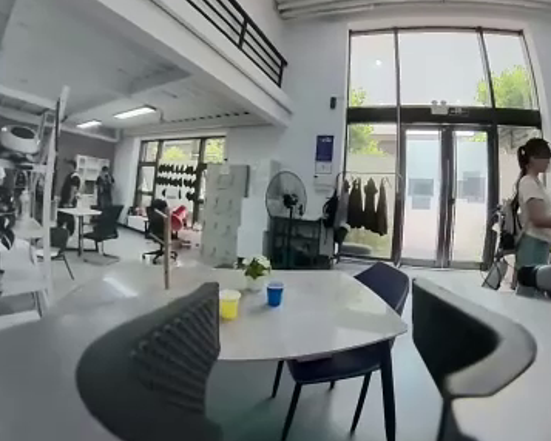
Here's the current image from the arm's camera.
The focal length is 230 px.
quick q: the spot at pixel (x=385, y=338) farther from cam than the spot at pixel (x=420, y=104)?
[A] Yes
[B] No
[B] No
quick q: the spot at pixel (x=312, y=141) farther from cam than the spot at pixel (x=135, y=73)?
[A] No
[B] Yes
[B] Yes
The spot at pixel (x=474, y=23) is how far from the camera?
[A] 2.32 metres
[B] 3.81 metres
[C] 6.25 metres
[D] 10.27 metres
[A] 2.32 metres
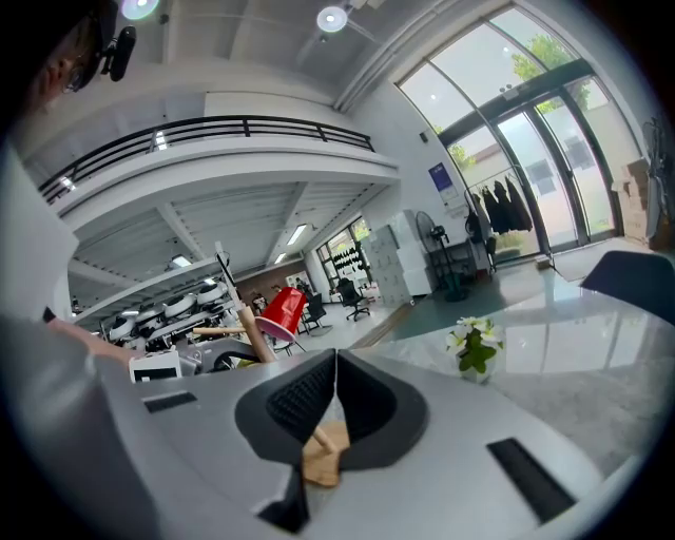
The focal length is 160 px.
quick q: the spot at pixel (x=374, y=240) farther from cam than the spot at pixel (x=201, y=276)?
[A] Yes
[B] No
[A] Yes
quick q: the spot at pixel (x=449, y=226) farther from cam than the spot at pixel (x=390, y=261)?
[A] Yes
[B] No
[B] No
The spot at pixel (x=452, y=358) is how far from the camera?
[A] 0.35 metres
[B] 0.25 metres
[A] 0.35 metres
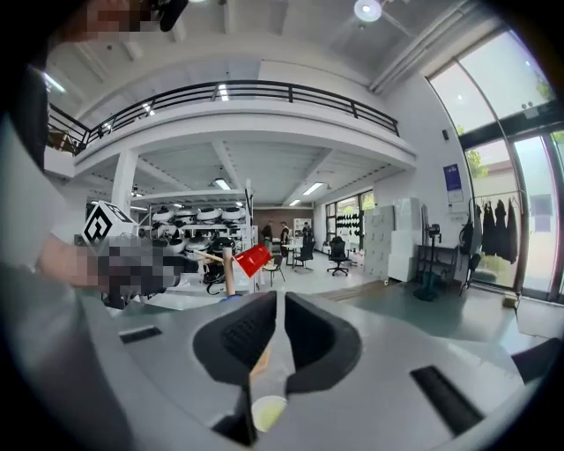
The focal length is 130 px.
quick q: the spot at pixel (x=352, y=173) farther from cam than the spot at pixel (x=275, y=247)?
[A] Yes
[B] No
[B] No
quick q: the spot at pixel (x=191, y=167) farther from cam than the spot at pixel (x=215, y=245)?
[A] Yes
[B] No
[A] Yes
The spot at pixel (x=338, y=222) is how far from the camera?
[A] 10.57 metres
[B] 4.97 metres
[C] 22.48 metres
[B] 4.97 metres
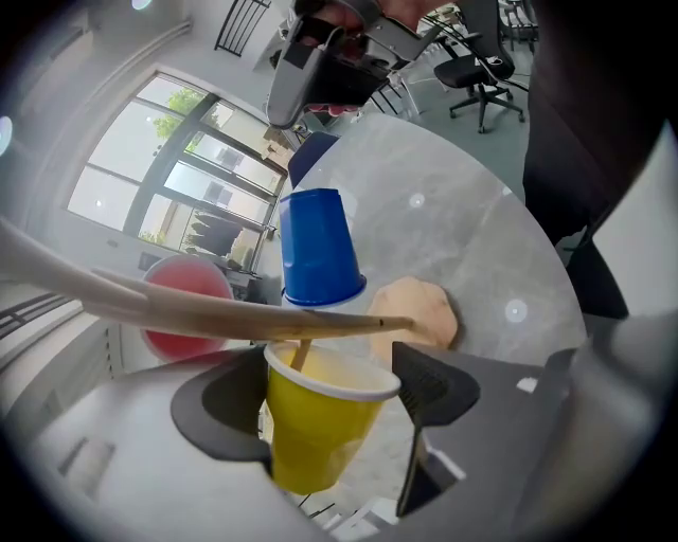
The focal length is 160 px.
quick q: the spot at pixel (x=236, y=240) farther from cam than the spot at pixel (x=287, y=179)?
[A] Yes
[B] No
[B] No
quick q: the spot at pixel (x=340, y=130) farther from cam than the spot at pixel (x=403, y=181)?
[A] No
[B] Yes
[B] Yes
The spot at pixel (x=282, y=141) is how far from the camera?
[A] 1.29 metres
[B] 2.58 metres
[B] 2.58 metres
